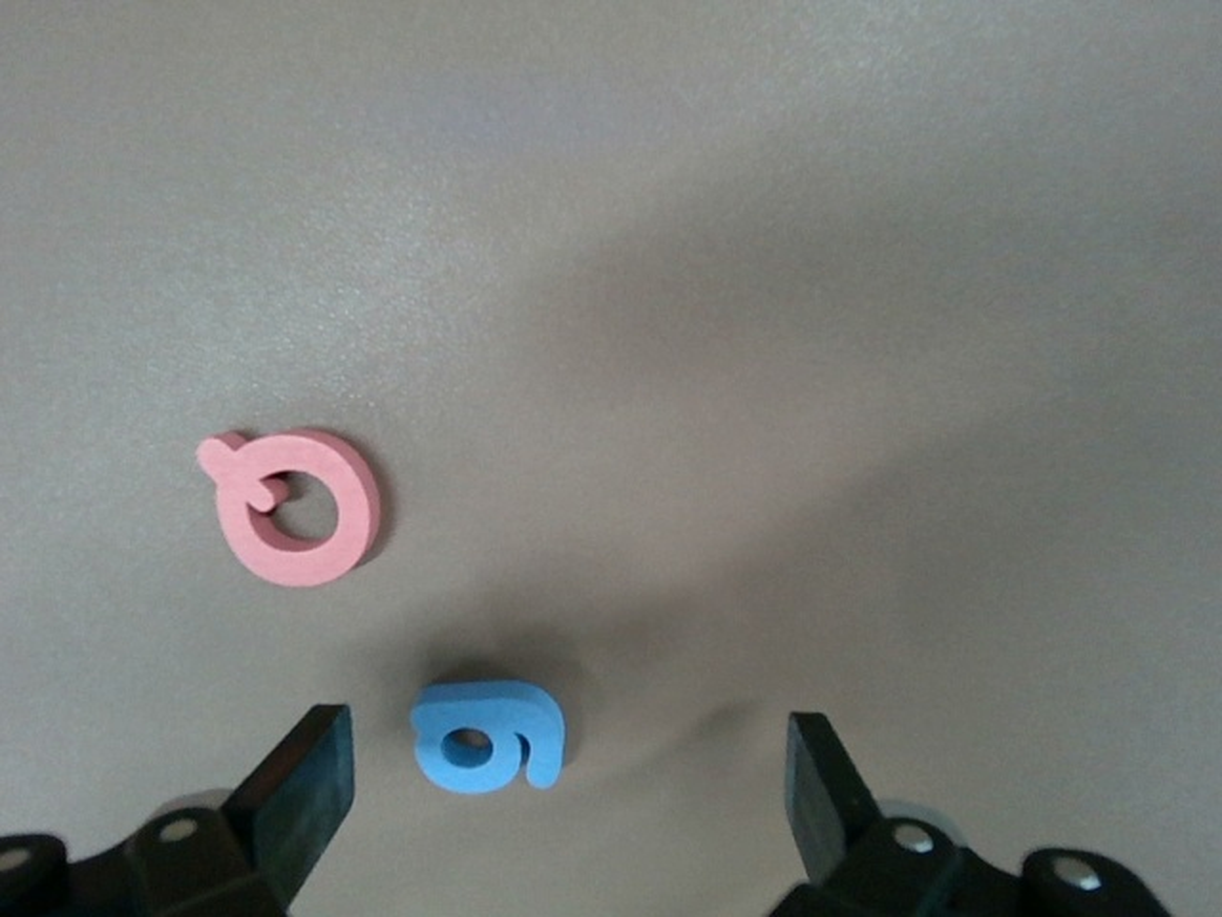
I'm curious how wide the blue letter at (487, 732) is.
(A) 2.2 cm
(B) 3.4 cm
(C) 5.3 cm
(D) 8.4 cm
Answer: B
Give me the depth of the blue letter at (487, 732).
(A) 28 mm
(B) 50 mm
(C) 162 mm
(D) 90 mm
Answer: C
